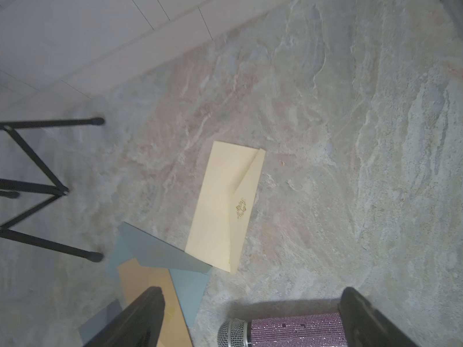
Is the cream paper envelope at column 233, row 170 within 1 in of the gripper's line of approach? Write 1 for yes and 0 for no.
0
Say whether the pale blue envelope at column 154, row 253 is left of the gripper. Write 1 for yes and 0 for no.
1
how far is the cream paper envelope at column 233, row 170 in front of gripper along the direction its pointing
Tell me briefly.
11.7 in ahead.
Would a 5 in advance of the TCP along its approach vector fall short of the pale blue envelope at column 154, row 253? Write 1 for yes and 0 for no.
1
